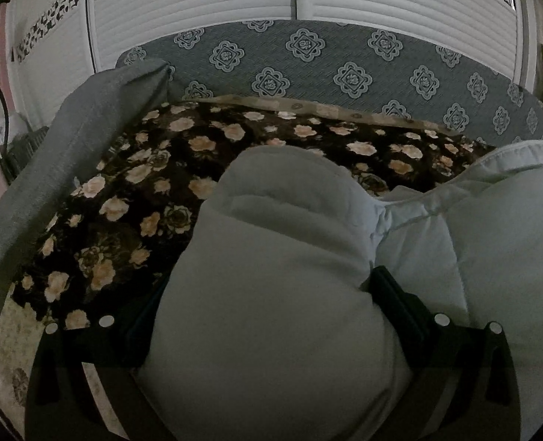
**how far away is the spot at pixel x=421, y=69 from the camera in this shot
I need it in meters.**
0.352 meters

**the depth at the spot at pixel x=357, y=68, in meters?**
0.388 meters

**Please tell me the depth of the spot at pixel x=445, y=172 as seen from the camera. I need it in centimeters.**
28.7 centimeters

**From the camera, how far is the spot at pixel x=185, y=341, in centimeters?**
7.2 centimeters

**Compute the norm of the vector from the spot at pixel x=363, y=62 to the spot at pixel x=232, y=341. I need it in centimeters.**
53.3 centimeters

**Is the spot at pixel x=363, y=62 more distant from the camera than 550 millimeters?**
No

